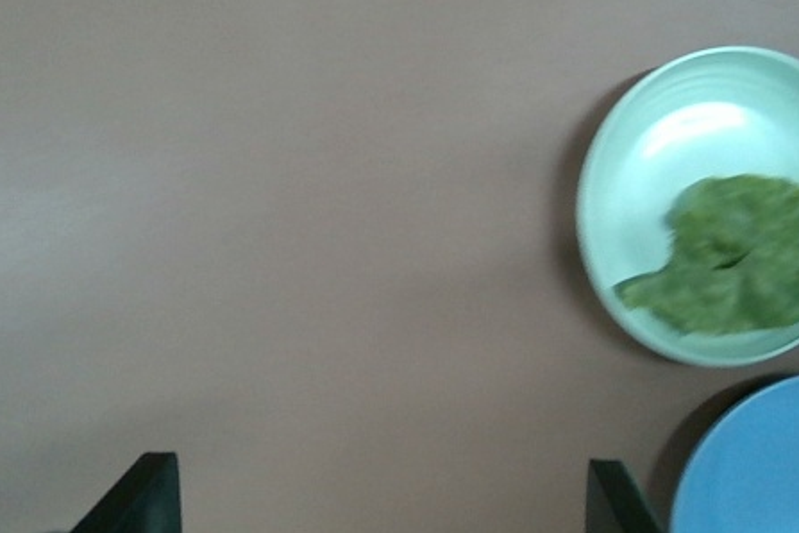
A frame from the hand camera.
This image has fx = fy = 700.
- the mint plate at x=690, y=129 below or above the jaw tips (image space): above
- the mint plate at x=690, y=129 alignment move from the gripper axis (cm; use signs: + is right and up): (+18.3, +10.2)
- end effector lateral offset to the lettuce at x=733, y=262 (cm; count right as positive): +21.0
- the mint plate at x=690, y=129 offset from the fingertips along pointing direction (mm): 302
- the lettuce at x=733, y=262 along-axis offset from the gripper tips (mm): 289
